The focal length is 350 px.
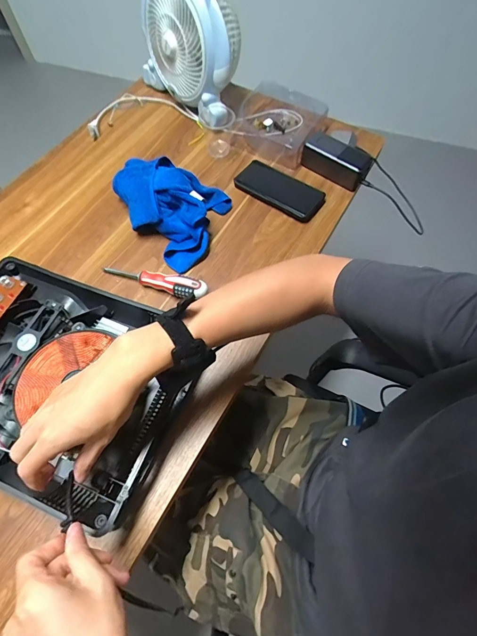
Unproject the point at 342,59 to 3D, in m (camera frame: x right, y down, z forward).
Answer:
(0.183, -0.453, 0.605)

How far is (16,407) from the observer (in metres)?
0.44

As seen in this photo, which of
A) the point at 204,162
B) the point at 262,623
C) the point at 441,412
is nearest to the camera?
the point at 441,412

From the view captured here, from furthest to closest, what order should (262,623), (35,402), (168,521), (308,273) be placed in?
(168,521), (262,623), (35,402), (308,273)

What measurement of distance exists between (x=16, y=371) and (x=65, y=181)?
1.392 ft

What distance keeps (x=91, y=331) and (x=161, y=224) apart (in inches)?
9.24

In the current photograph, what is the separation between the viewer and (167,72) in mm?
762

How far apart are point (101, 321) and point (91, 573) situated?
1.033ft

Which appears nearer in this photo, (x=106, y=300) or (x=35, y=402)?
(x=35, y=402)

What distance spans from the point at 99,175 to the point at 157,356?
1.800 ft

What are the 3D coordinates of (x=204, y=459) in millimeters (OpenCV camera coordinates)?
(-70, 289, 704)

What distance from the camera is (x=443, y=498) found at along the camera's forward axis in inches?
10.43

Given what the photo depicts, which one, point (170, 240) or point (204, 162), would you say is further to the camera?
point (204, 162)

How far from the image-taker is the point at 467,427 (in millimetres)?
268

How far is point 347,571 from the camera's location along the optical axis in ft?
1.17

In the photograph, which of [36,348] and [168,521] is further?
[168,521]

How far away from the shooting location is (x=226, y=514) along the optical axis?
1.906 ft

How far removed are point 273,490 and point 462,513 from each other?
0.38 m

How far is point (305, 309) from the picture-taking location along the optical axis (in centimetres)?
38.5

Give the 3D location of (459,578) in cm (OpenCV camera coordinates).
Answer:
(14.9, 17.5, 23.3)

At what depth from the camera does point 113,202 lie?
662mm

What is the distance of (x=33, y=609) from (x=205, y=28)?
0.86 metres

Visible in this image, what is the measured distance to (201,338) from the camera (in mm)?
354
